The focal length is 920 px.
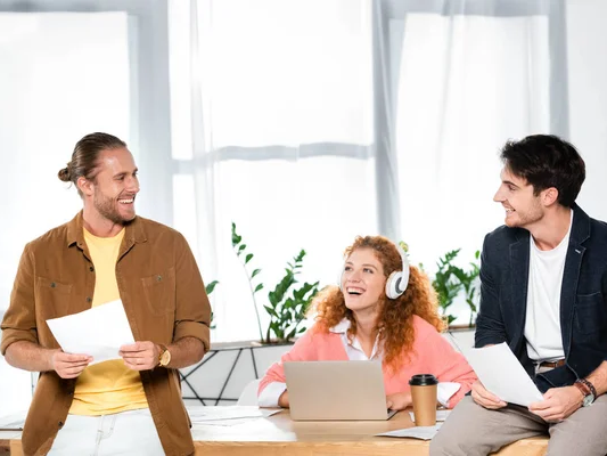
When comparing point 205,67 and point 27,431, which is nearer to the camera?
point 27,431

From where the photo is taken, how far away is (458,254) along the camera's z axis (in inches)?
190

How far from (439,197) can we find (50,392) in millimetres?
2811

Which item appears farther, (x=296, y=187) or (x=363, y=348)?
(x=296, y=187)

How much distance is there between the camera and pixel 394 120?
190 inches

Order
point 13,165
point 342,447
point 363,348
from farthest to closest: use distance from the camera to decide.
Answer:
point 13,165
point 363,348
point 342,447

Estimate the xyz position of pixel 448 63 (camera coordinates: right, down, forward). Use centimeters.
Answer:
(76, -87, 482)

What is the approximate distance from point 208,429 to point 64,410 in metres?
0.42

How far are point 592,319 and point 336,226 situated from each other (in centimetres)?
234

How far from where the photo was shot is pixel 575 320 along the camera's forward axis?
255 cm

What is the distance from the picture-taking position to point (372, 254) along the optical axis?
332cm

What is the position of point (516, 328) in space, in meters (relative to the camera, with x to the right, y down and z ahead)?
(0.62, 0.29, 2.66)

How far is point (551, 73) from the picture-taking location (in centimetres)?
485

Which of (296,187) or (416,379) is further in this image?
(296,187)

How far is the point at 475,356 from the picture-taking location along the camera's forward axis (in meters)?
2.38

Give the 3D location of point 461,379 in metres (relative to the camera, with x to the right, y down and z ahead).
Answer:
(0.53, 0.50, 3.05)

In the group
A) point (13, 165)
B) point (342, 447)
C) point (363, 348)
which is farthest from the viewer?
point (13, 165)

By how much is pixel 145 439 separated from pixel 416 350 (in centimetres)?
109

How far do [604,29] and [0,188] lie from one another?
3250 millimetres

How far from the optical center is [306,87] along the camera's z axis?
15.7 ft

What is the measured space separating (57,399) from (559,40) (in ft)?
11.3

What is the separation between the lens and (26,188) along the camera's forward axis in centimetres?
472

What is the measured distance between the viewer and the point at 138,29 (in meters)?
4.77
